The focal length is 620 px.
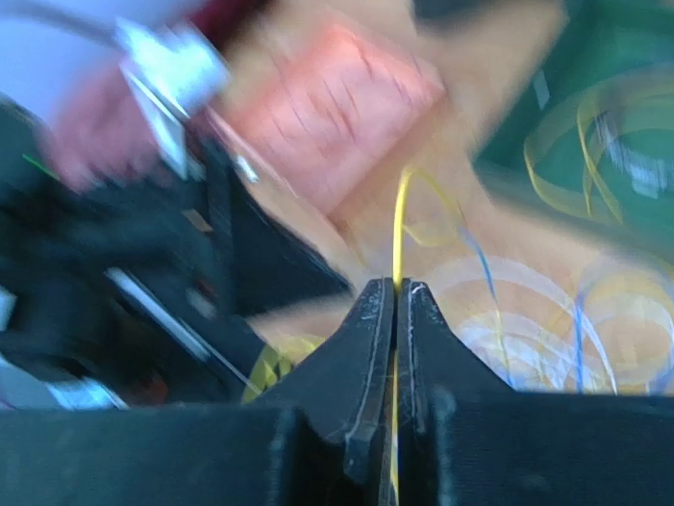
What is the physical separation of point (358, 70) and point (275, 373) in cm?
31.4

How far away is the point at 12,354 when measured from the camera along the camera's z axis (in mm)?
465

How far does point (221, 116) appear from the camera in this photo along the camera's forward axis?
0.702 metres

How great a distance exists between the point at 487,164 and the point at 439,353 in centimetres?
38.6

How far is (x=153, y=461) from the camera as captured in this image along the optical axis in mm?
34

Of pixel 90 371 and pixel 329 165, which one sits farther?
pixel 329 165

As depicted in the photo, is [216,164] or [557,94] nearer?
[216,164]

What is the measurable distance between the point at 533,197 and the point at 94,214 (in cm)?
28.5

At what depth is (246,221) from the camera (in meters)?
0.342

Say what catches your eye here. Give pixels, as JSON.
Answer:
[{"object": "thin yellow cable", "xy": [398, 216]}]

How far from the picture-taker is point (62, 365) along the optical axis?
477mm

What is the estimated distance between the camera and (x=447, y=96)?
1.840ft

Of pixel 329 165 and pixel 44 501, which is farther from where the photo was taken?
pixel 329 165

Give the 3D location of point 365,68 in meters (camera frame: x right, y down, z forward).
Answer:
(0.030, -0.189, 0.627)

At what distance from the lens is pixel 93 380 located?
50.9cm

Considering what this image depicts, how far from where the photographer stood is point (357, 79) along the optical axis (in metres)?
0.624

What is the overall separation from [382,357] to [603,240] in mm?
375

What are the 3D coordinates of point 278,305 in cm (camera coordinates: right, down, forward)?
(-3.3, 3.0, 36.8)
